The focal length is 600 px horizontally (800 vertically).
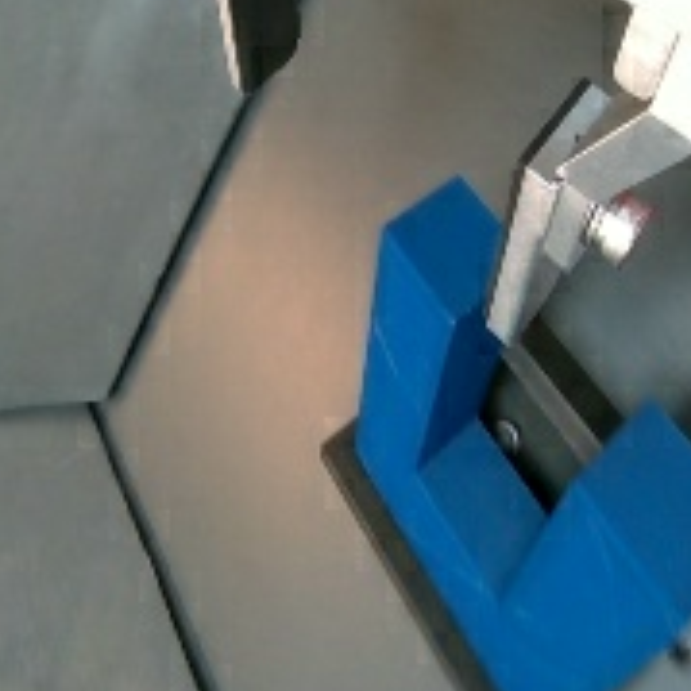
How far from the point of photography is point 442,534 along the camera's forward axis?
0.205 meters

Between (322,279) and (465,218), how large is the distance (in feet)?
0.441

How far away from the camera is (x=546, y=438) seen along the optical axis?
225mm

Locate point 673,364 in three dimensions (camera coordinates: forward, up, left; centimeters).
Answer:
(20.7, -0.5, -11.3)

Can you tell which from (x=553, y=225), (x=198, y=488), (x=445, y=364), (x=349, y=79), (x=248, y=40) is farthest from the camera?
(x=198, y=488)

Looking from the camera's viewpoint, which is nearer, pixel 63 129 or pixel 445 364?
pixel 445 364

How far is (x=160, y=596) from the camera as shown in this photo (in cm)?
35.1

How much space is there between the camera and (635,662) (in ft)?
0.464

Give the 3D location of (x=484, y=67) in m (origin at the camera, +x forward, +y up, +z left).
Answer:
(0.247, 0.088, -0.058)

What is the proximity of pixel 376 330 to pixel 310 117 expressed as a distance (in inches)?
5.55

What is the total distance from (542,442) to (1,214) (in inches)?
12.16

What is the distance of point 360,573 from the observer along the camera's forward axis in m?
0.280

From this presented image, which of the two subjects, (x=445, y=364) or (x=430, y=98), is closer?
(x=445, y=364)

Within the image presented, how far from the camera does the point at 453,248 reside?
16.4cm

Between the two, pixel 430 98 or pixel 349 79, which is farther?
pixel 349 79

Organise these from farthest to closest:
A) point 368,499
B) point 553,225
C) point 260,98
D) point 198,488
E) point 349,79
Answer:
1. point 198,488
2. point 260,98
3. point 349,79
4. point 368,499
5. point 553,225

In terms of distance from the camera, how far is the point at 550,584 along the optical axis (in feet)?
0.522

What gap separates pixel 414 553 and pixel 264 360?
122mm

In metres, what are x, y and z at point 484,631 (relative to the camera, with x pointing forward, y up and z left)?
(0.203, -0.070, -0.046)

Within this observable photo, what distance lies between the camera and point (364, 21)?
0.282 metres

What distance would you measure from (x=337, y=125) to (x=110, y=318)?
172 millimetres

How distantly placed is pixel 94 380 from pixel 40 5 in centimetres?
16.8

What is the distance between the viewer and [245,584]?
322 mm
